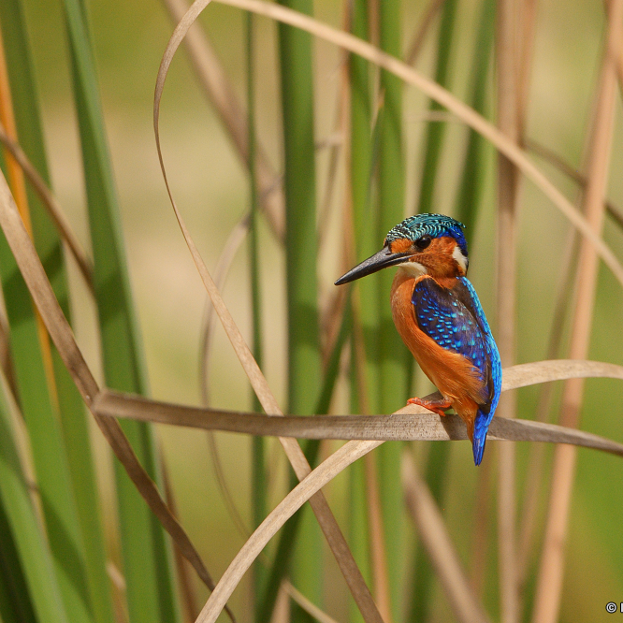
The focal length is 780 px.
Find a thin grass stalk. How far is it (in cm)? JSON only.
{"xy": [242, 346], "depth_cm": 32.9}
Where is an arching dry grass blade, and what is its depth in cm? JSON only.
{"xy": [430, 426], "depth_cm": 33.3}
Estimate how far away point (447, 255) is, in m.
0.323
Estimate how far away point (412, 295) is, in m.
0.313
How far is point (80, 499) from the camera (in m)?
0.437
